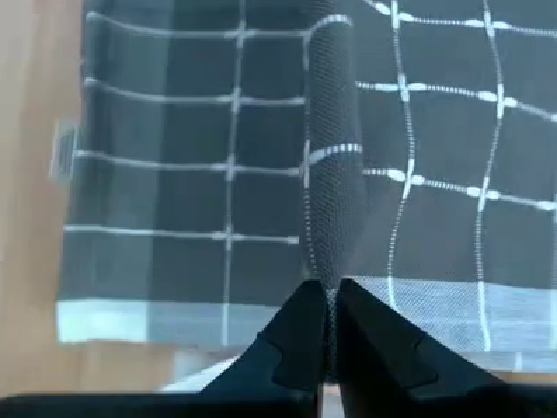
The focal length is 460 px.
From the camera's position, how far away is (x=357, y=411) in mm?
79

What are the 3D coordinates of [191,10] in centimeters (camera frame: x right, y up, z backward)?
(-3.9, 8.9, -20.6)

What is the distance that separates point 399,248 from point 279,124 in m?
0.073

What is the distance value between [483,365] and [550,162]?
0.291 ft

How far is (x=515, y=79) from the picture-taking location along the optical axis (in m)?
0.187

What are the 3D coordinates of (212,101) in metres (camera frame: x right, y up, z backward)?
(-0.029, 0.047, -0.201)

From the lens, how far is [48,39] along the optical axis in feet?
0.717

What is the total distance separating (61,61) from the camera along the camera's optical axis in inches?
8.54

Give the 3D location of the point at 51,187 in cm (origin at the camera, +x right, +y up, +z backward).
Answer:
(-10.6, 1.0, -21.2)

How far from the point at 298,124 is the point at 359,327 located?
0.437 feet

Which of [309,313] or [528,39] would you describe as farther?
[528,39]

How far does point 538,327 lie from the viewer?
18.1 cm

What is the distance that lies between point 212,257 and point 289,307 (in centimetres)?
11.5

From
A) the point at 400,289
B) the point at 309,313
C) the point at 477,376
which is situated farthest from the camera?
the point at 400,289

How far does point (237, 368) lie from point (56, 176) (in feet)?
0.598

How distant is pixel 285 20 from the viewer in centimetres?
20.1

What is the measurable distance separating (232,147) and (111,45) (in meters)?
0.073

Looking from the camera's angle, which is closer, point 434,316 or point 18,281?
point 434,316

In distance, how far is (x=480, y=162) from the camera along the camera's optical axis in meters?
0.184

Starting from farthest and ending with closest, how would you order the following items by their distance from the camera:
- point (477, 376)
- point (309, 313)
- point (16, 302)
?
point (16, 302) > point (309, 313) > point (477, 376)

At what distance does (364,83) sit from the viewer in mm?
183

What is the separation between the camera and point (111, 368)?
20.2 centimetres

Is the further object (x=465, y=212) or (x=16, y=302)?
(x=16, y=302)
